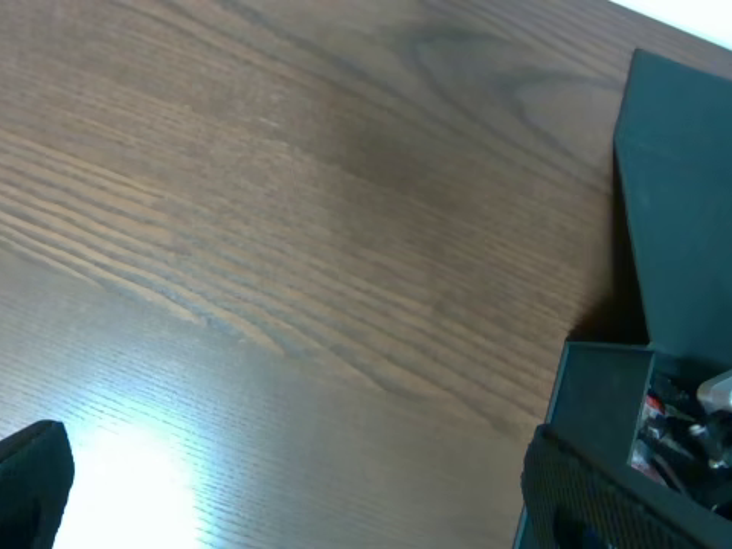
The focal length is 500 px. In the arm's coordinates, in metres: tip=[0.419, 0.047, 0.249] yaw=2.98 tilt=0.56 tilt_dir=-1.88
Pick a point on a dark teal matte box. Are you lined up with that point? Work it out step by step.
Dark teal matte box: pixel (703, 199)
Where the gripper would land: (256, 357)
Error right in the image: about 0.340 m
Error up in the image: about 0.122 m
Image right, in the arm's axes = (cos(yaw), sin(yaw)) = (cos(2.98), sin(2.98)) = (-0.987, 0.161)
Image up, in the arm's axes = (-sin(yaw), cos(yaw)) = (-0.161, -0.987)
Move = error right * image right + error up * image up = 0.340 * (-0.987, 0.161) + 0.122 * (-0.161, -0.987) = (-0.355, -0.066) m
Target = tip + move = (0.419, 0.047) + (-0.355, -0.066) = (0.064, -0.019) m
Distance to move = sqrt((-0.355)^2 + (-0.066)^2) = 0.361 m
Lined up (within 0.02 m)? 0.361 >= 0.02, so no
